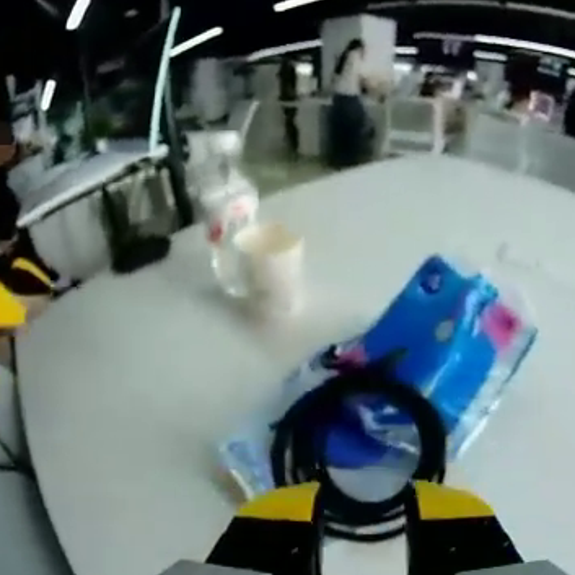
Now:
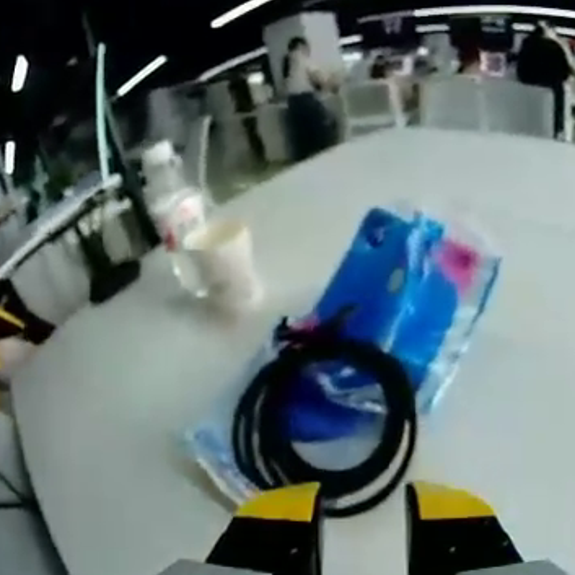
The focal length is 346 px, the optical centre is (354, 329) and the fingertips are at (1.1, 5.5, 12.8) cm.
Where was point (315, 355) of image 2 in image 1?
[358, 388]
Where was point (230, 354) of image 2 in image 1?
[264, 363]
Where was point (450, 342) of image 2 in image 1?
[482, 398]
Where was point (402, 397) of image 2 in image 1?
[435, 442]
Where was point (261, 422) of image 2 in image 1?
[295, 441]
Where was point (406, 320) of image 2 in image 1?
[449, 371]
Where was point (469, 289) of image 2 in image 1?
[507, 351]
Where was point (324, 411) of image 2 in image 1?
[361, 442]
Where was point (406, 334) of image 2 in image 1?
[446, 384]
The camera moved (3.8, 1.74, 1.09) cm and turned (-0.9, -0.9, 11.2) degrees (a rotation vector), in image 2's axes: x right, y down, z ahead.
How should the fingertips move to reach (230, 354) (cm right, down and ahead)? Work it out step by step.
Same point in image 1: (264, 363)
Lens distortion: too large to triangulate
Depth ≈ 28.1 cm
Right of the camera ≈ -10.5 cm
Down from the camera ≈ 2.1 cm
From the fingertips = (right, down, depth) - fingertips = (-10.5, 2.1, 28.1) - (1.1, 5.5, 12.8) = (-11.6, -3.4, 15.3) cm
Would closing now pinch that exact spot? no
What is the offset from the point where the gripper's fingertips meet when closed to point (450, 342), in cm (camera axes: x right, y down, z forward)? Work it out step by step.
Same point in image 1: (482, 398)
Lens distortion: too large to triangulate
Depth ≈ 21.0 cm
Right of the camera ≈ 6.0 cm
Down from the camera ≈ 0.8 cm
From the fingertips = (right, down, depth) - fingertips = (6.0, 0.8, 21.0) - (1.1, 5.5, 12.8) = (4.9, -4.7, 8.2) cm
Would closing now pinch that exact spot? no
